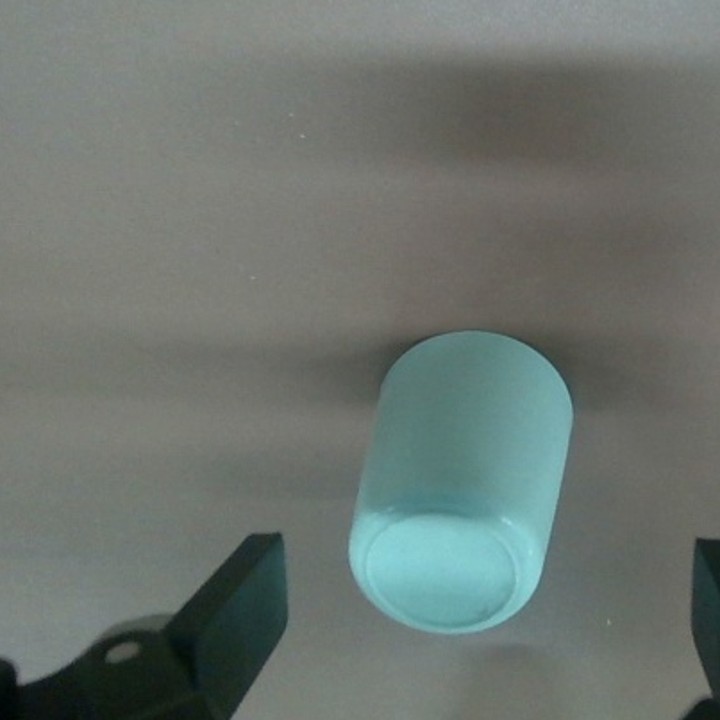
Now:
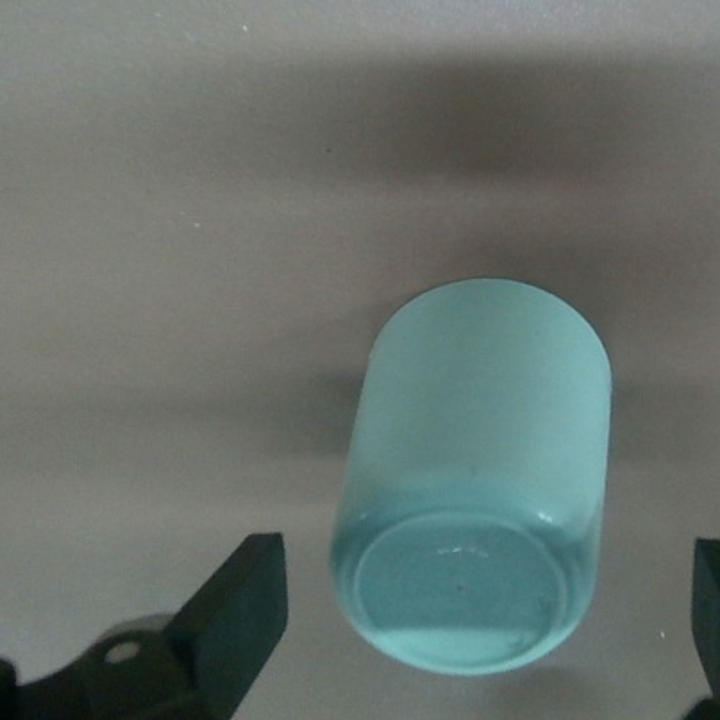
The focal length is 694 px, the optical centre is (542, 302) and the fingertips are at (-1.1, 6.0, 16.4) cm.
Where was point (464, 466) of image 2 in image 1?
[451, 482]
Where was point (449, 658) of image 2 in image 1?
[433, 619]
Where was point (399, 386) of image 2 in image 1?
[405, 417]
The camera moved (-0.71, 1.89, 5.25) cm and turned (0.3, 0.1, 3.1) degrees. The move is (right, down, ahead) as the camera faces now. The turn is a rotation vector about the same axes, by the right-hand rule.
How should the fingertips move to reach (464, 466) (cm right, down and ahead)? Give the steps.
Match in image 1: (451, 482)
Lens distortion: small
Corrected for the turn = (451, 482) rotated by (-0.3, -0.1, -3.1) degrees = (460, 491)
Shift in y = 491 - 466 = 25 px
Pixels from centre = 491 - 302 = 189 px
Depth = (focal length * move down - pixels from centre * move ahead) / shift = (694 * 1.89 - 189 * 5.25) / 25 = (1311.66 - 992.25) / 25 = 319.41 / 25 = 12.8 cm
Right of the camera = (x - centre x) * depth / focal length = (464 - 542) * 12.8 / 694 = -1.4 cm
Down from the camera = (y - centre y) * depth / focal length = (466 - 302) * 12.8 / 694 = 3.0 cm
Offset = (right, down, depth) - fingertips = (-1.4, 3.0, 12.8) - (-1.1, 6.0, 16.4) = (-0.3, -3.0, -3.6) cm
Is that point where the fingertips would close? no
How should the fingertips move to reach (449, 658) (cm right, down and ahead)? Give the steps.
Match in image 1: (433, 619)
Lens distortion: small
Corrected for the turn = (433, 619) rotated by (-0.3, -0.1, -3.1) degrees = (449, 629)
Shift in y = 629 - 658 = -29 px
Pixels from centre = 629 - 302 = 327 px
Depth = (focal length * move down - pixels from centre * move ahead) / shift = (694 * 1.89 - 327 * 5.25) / (-29) = (1311.66 - 1716.75) / (-29) = -405.09 / (-29) = 14.0 cm
Right of the camera = (x - centre x) * depth / focal length = (449 - 542) * 14.0 / 694 = -1.9 cm
Down from the camera = (y - centre y) * depth / focal length = (658 - 302) * 14.0 / 694 = 7.2 cm
Offset = (right, down, depth) - fingertips = (-1.9, 7.2, 14.0) - (-1.1, 6.0, 16.4) = (-0.8, 1.2, -2.4) cm
Is that point where the fingertips would close? maybe
